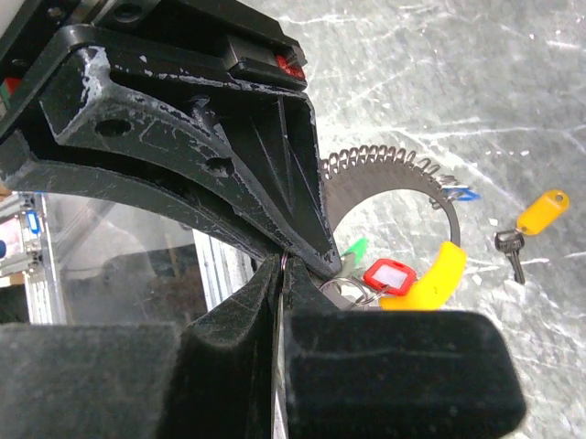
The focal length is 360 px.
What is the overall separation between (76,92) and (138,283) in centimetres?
58.6

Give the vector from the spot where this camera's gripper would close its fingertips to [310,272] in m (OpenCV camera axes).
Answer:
(0.008, 0.007, 0.005)

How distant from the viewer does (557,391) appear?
12.86 inches

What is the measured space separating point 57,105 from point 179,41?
1.59 inches

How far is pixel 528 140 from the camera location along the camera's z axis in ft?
1.100

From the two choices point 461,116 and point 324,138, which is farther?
point 324,138

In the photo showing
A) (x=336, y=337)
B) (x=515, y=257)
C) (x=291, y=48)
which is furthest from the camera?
(x=515, y=257)

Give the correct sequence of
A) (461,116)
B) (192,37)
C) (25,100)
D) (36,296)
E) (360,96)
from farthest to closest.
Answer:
(36,296)
(360,96)
(461,116)
(192,37)
(25,100)

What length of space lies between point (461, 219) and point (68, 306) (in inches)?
28.53

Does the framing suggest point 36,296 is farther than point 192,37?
Yes

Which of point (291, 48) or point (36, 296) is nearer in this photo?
point (291, 48)

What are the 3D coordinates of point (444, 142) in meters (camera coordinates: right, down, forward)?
(0.149, -0.077, 0.369)

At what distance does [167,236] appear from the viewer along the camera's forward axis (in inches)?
22.29

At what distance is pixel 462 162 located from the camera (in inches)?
14.23

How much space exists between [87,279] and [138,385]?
751 millimetres

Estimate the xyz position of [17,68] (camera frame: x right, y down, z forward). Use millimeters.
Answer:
(-69, -37, 87)

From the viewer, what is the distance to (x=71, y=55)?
7.4 centimetres

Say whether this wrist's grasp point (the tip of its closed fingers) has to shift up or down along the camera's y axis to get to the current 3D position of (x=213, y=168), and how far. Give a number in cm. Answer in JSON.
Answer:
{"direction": "up", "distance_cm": 3.2}

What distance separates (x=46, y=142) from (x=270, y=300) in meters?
0.072

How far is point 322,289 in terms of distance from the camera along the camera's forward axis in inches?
6.14

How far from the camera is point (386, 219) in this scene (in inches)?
15.66

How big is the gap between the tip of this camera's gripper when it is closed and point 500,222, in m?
0.279

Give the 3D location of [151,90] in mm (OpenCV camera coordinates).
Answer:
(-36, -31, 87)

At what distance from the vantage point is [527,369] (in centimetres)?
33.7

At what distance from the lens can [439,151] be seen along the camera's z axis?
37.2 centimetres

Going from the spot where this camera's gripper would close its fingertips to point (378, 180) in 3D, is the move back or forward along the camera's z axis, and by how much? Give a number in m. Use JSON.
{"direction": "forward", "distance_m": 0.059}

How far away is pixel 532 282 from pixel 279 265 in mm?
307
